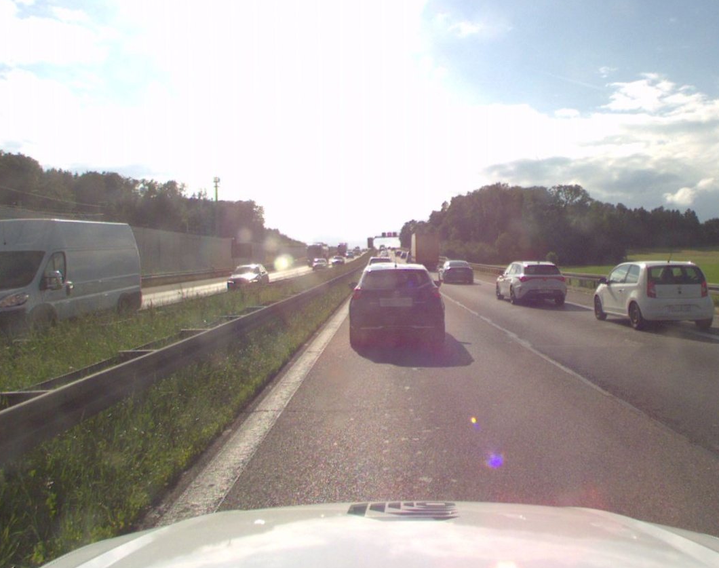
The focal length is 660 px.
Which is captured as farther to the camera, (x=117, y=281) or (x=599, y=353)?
(x=117, y=281)

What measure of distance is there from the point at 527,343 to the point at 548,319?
15.9ft

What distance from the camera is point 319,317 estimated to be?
54.0ft

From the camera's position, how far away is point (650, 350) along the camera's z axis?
10.5 m

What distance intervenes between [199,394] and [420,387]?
2.67 m

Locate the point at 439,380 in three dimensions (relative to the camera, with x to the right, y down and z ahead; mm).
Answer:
(1058, 1203, 8419)

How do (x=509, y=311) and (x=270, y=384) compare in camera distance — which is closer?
(x=270, y=384)

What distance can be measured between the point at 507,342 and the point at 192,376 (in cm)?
640

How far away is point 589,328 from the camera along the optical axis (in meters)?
14.0

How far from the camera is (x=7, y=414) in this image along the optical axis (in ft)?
12.3

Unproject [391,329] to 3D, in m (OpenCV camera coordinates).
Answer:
(0.61, 0.77, 11.51)

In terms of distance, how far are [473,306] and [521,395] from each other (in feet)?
45.6

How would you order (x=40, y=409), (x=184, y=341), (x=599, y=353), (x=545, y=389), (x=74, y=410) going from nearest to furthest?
(x=40, y=409) < (x=74, y=410) < (x=545, y=389) < (x=184, y=341) < (x=599, y=353)

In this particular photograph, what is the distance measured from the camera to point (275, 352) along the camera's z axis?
10382mm

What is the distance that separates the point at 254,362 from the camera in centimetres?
912

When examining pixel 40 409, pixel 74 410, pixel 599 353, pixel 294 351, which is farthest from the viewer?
pixel 294 351

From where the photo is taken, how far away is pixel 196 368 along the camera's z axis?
717 centimetres

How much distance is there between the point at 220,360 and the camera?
8343 millimetres

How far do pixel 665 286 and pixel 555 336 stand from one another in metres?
2.84

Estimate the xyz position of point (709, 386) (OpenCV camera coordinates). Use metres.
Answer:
(4.14, 1.18, 7.59)

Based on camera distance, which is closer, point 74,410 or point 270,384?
point 74,410

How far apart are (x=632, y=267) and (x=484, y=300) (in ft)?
32.7

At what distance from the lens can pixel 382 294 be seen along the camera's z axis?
11497 millimetres
